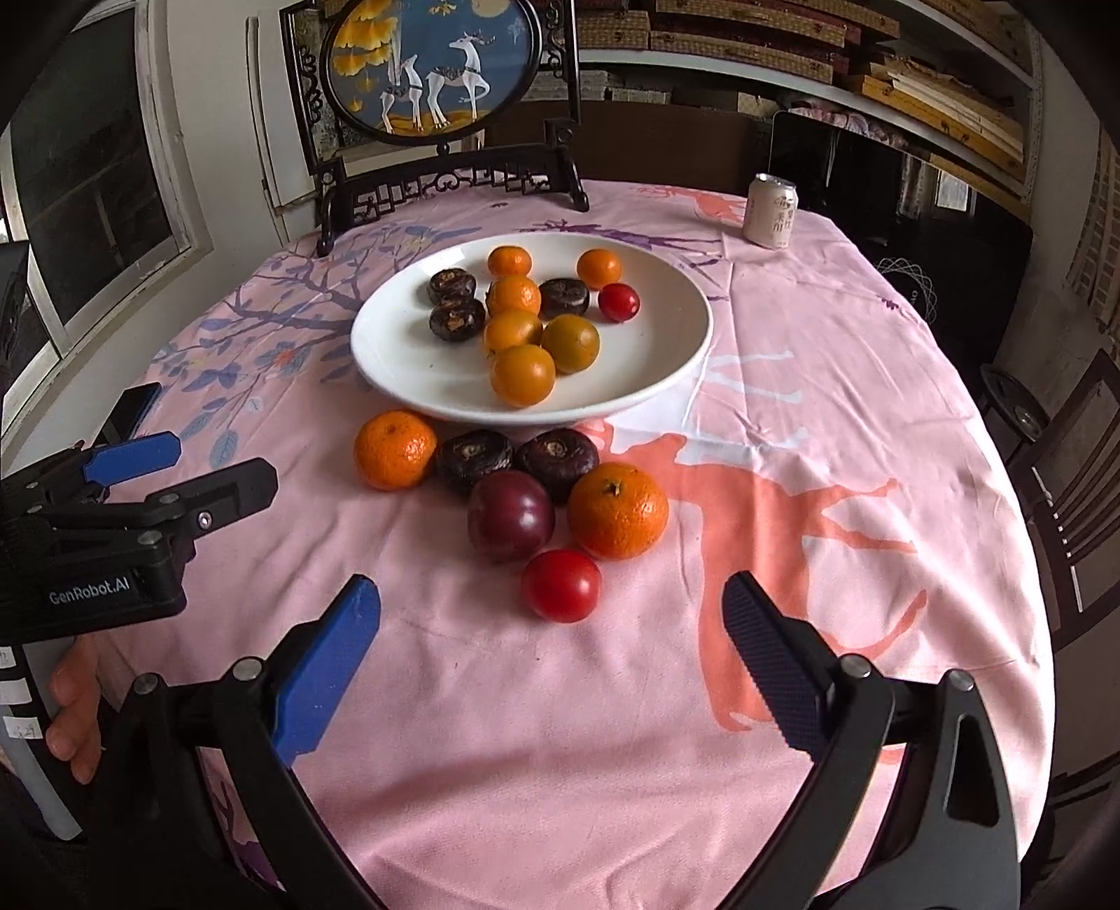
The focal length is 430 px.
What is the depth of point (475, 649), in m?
0.17
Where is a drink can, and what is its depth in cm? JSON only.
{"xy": [772, 211], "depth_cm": 40.7}
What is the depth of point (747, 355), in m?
0.29
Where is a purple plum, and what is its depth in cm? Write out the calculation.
Position in the image: (512, 516)
Endpoints: (511, 470), (511, 563)
Apparent size = 563 - 470 = 93 px
Real size ≈ 4.0 cm
Depth = focal length · real size / apparent size = 430 · 4.0 / 93 = 18.5 cm
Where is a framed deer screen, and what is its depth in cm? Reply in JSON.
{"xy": [449, 106], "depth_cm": 43.8}
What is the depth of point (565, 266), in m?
0.36
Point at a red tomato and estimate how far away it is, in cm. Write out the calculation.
Position in the image: (561, 585)
Endpoints: (521, 585), (601, 585)
Apparent size = 601 - 521 = 80 px
Real size ≈ 3.2 cm
Depth = focal length · real size / apparent size = 430 · 3.2 / 80 = 17.2 cm
